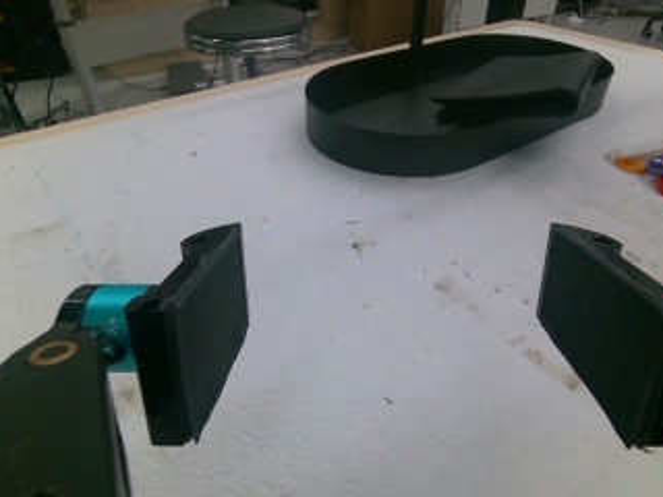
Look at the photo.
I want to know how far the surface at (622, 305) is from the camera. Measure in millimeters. approximately 76 millimeters
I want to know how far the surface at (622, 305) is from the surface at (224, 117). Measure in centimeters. approximately 34.9 centimeters
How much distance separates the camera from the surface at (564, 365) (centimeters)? approximately 17.6 centimeters
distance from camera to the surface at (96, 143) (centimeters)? approximately 33.9 centimeters
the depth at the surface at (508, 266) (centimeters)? approximately 22.3 centimeters
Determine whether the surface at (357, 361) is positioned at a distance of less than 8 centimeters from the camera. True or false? false
